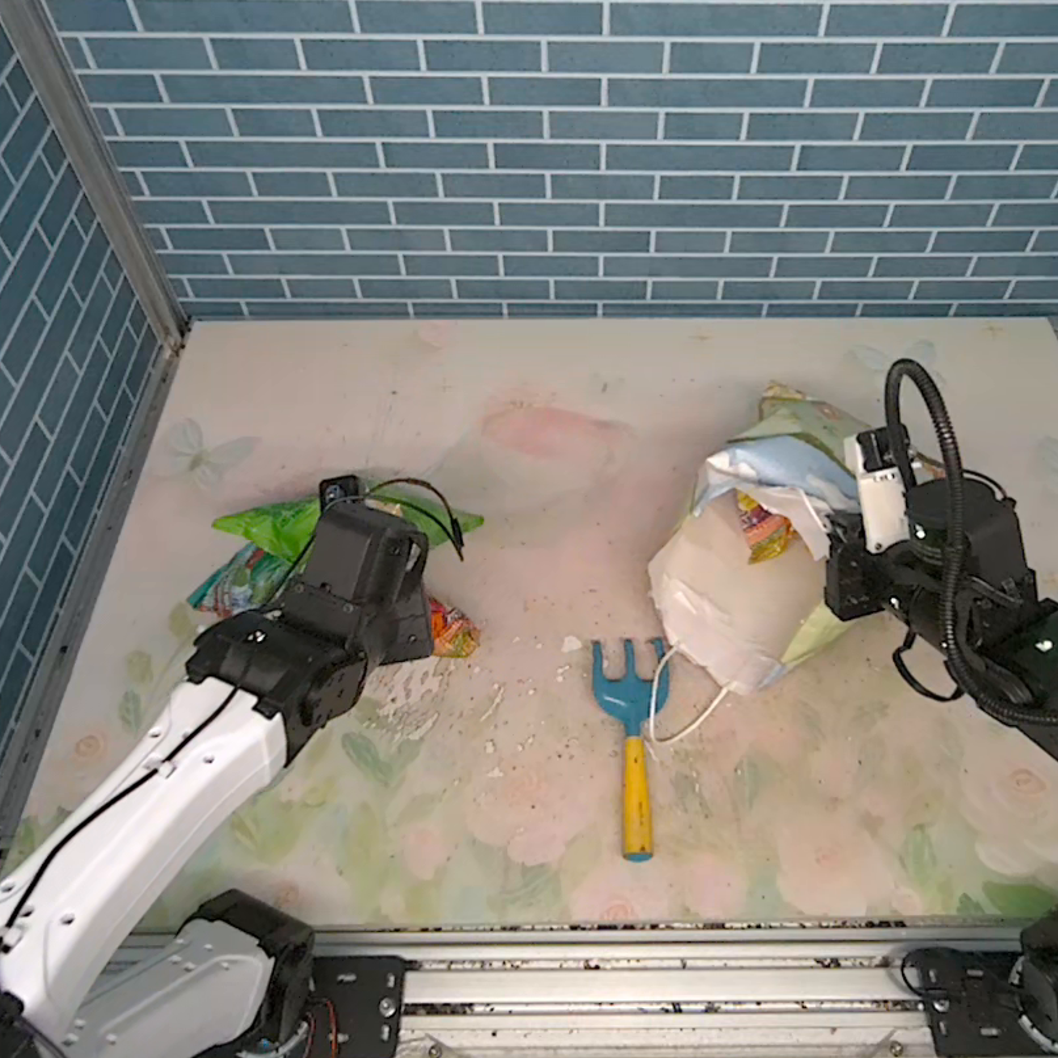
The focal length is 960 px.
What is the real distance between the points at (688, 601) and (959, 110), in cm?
60.6
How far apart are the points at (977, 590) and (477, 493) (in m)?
0.612
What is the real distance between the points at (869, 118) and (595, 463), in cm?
48.6
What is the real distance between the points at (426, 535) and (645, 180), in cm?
60.2
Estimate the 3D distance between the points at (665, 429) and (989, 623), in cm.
57.6
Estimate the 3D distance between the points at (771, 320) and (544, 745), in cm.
64.2
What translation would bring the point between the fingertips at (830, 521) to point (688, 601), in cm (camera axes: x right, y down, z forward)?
-11.1, 9.4, 12.3
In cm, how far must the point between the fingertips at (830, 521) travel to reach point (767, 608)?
19.1
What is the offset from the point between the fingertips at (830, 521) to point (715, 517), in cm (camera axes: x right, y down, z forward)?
-7.5, 1.9, 20.1
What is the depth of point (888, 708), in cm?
91.5
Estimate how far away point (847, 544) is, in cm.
72.6
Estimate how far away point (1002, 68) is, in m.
1.017
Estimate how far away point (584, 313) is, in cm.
125.4
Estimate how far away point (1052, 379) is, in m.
1.215
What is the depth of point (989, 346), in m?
1.240
